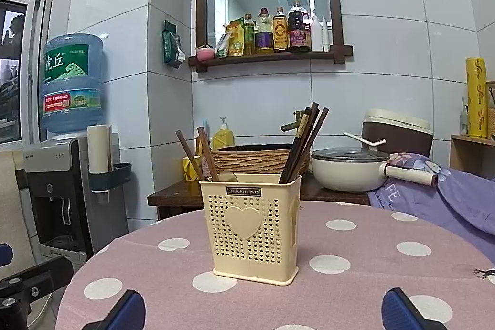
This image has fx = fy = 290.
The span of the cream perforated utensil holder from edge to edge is 140 millimeters.
